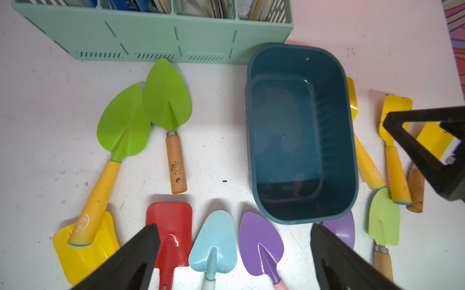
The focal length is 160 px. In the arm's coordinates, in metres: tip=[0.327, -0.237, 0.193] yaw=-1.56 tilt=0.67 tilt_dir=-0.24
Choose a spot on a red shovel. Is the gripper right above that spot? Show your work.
Red shovel: pixel (171, 226)
Going straight down, the gripper lands at: (212, 195)
Error right in the picture ≈ -0.059 m
Error up in the picture ≈ -0.039 m
Picture right, in the arm's axes = (cos(yaw), sin(yaw)) = (cos(-1.56), sin(-1.56)) = (0.011, -1.000)
Picture up, in the arm's axes = (-sin(yaw), cos(yaw)) = (1.000, 0.011)
Move = error right × picture right + error up × picture up = -0.059 × (0.011, -1.000) + (-0.039) × (1.000, 0.011) = (-0.040, 0.059) m
Target = tip + move = (0.327, -0.237) + (-0.040, 0.059) = (0.287, -0.178) m
Distance to move = √((-0.040)² + 0.059²) = 0.071 m
Lined up (within 0.02 m)? 0.071 ≥ 0.02, so no
